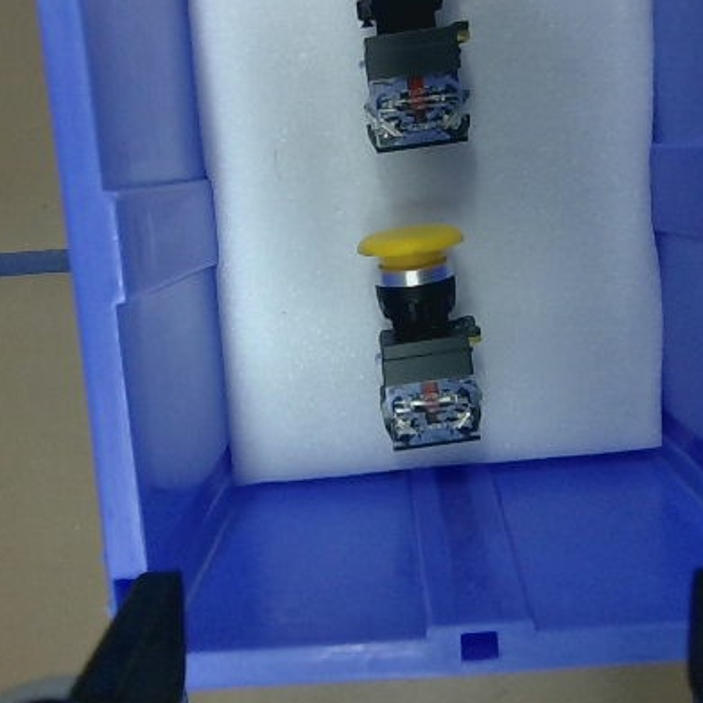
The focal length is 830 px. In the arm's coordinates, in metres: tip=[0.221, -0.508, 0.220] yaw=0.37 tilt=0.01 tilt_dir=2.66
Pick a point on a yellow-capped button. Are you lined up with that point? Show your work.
Yellow-capped button: pixel (413, 248)
Going straight down, the gripper lands at: (418, 405)
Offset right in the image ≈ -0.001 m
Offset up in the image ≈ 0.057 m
Image right, in the arm's axes = (cos(yaw), sin(yaw)) = (cos(0.37), sin(0.37)) = (0.932, 0.362)
Image up, in the arm's axes = (-sin(yaw), cos(yaw)) = (-0.362, 0.932)
Move = offset right × image right + offset up × image up = -0.001 × (0.932, 0.362) + 0.057 × (-0.362, 0.932) = (-0.022, 0.053) m
Goal = tip + move = (0.221, -0.508) + (-0.022, 0.053) = (0.199, -0.455) m
Length of the move = √((-0.022)² + 0.053²) = 0.057 m
Lined up (within 0.02 m)? 0.057 ≥ 0.02, so no
